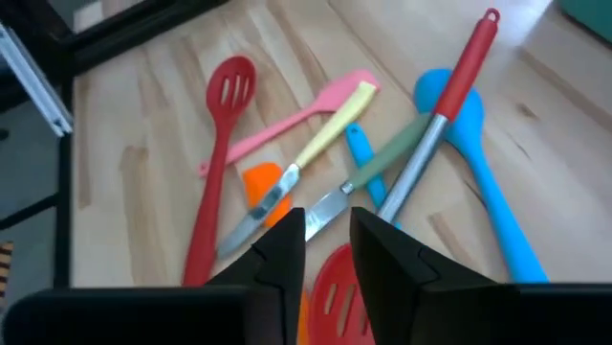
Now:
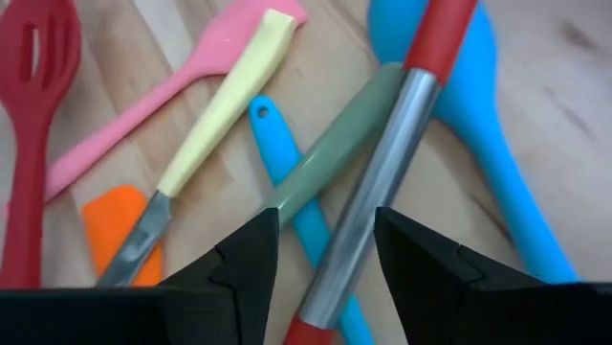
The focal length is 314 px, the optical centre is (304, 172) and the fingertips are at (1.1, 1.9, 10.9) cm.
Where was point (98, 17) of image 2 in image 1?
[256, 77]
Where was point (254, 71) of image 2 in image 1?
[352, 111]
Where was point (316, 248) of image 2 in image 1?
[378, 199]
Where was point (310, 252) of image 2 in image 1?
[375, 200]
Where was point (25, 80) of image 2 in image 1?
[219, 104]
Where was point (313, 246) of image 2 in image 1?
[377, 198]
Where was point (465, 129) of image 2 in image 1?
[463, 149]
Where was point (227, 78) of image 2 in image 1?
[336, 113]
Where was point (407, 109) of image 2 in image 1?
[432, 132]
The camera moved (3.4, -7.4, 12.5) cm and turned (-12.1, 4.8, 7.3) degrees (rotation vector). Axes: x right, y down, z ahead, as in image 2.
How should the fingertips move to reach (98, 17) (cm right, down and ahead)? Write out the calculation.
Match in image 1: (256, 77)
Lens distortion: small
With the camera's turn undone = (256, 77) rotated by (12.1, -4.8, -7.3) degrees = (205, 6)
Shift in x = 205 - 98 = 107 px
Pixels from centre = 205 - 304 = -99 px
Depth = (focal length · move right - pixels from centre · move ahead) / shift = (314 · 3.4 - (-99) · 12.5) / 107 = (1067.6 - (-1237.5)) / 107 = 2305.1 / 107 = 21.5 cm
Right of the camera ≈ -14.3 cm
Down from the camera ≈ -10.8 cm
From the fingertips = (right, down, depth) - fingertips = (-14.3, -10.8, 21.5) - (1.1, 1.9, 10.9) = (-15.4, -12.7, 10.6) cm
Between the fingers? no
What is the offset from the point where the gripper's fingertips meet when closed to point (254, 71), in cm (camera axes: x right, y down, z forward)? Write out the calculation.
Match in image 1: (352, 111)
Lens distortion: small
With the camera's turn undone = (352, 111) rotated by (12.1, -4.8, -7.3) degrees = (315, 35)
Shift in x = 315 - 254 = 61 px
Pixels from centre = 315 - 304 = 11 px
Depth = (focal length · move right - pixels from centre · move ahead) / shift = (314 · 3.4 - 11 · 12.5) / 61 = (1067.6 - 137.5) / 61 = 930.1 / 61 = 15.2 cm
Right of the camera = (x - centre x) · depth / focal length = (254 - 304) · 15.2 / 314 = -2.4 cm
Down from the camera = (y - centre y) · depth / focal length = (71 - 172) · 15.2 / 314 = -4.9 cm
From the fingertips = (right, down, depth) - fingertips = (-2.4, -4.9, 15.2) - (1.1, 1.9, 10.9) = (-3.5, -6.8, 4.3) cm
Between the fingers? no
